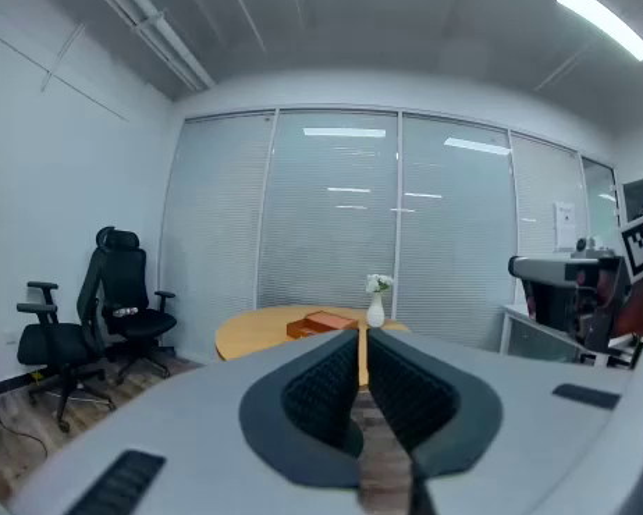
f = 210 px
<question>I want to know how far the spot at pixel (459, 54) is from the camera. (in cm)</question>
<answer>128.8</answer>
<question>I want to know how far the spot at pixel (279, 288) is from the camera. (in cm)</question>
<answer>169.0</answer>
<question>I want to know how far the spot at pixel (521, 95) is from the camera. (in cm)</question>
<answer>120.8</answer>
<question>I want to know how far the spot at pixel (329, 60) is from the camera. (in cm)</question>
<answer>152.8</answer>
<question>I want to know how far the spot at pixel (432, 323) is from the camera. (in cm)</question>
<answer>150.0</answer>
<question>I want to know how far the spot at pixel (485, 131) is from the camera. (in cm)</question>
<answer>133.6</answer>
